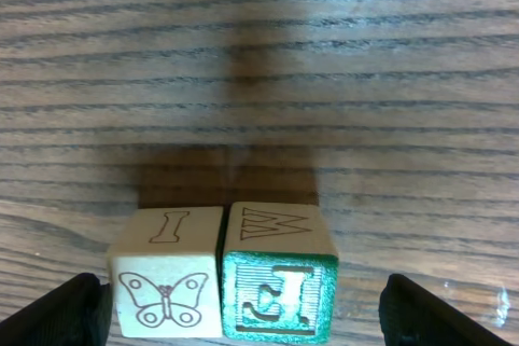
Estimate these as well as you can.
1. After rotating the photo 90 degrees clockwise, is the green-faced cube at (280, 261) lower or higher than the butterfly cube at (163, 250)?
lower
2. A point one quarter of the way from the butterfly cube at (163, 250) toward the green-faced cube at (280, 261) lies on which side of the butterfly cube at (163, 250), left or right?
right
